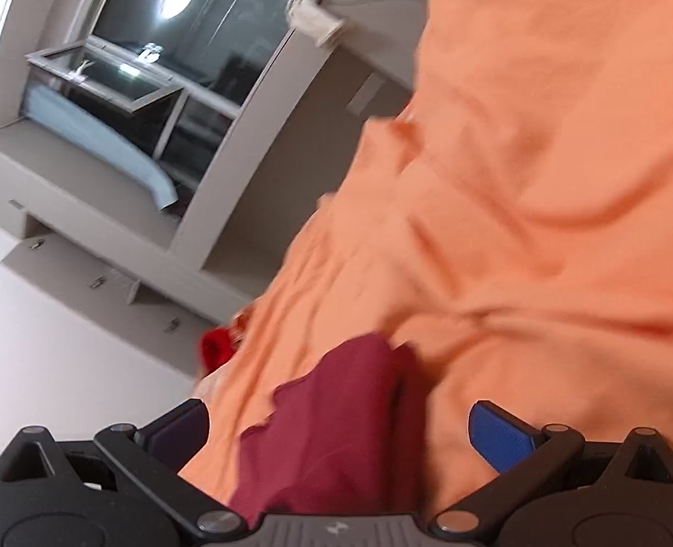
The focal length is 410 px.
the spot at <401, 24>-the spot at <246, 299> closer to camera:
The spot at <401, 24>
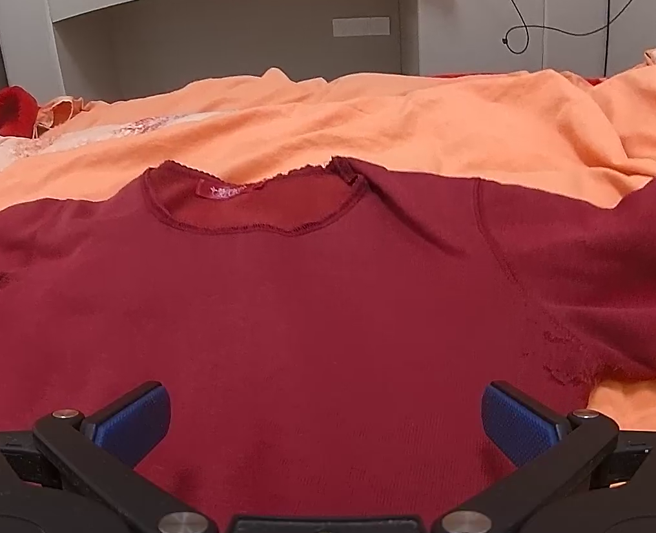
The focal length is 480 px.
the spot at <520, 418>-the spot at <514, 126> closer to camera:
The spot at <520, 418>
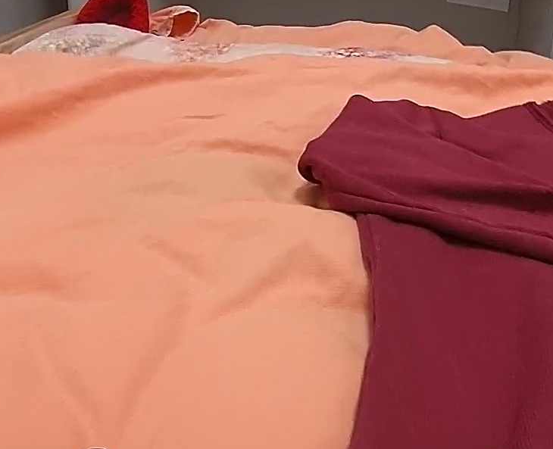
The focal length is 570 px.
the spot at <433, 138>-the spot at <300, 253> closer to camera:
The spot at <300, 253>
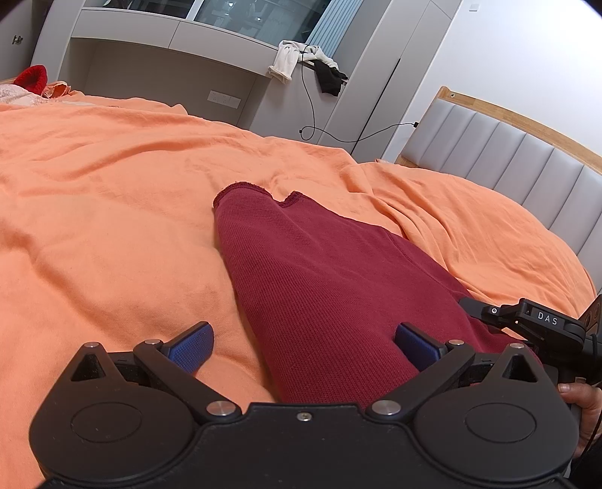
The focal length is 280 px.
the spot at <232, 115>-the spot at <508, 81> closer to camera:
The spot at <508, 81>
